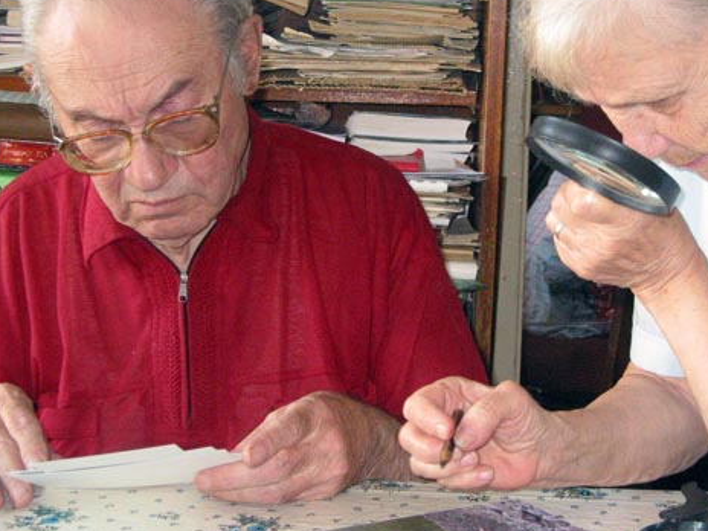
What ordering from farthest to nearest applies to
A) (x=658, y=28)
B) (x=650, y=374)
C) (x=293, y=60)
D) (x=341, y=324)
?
(x=293, y=60) → (x=341, y=324) → (x=650, y=374) → (x=658, y=28)

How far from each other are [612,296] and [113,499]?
6.04 ft

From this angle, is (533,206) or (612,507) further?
(533,206)

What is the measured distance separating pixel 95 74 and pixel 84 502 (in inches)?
21.7

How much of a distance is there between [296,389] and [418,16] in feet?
3.57

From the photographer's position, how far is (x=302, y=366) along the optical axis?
70.2 inches

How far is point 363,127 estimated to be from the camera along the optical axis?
265 cm

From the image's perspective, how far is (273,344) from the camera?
1771mm

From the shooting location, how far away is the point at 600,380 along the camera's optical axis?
9.80 ft

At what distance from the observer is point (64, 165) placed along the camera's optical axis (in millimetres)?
1836

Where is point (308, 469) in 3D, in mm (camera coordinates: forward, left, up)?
(1394, 50, -230)

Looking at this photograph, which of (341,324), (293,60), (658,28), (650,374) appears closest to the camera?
(658,28)

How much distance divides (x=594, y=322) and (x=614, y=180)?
1838 millimetres

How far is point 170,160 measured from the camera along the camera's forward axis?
165 cm

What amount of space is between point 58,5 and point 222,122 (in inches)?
10.3

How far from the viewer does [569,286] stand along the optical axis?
9.70 ft

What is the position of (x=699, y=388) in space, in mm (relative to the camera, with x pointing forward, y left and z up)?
(1242, -354, -126)

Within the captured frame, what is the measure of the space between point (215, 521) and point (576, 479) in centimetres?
41

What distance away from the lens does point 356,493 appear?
141 cm

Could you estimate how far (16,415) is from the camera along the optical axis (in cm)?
149

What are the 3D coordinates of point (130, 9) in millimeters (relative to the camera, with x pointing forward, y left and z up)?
(1580, 289, 330)

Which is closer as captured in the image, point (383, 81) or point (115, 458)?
point (115, 458)
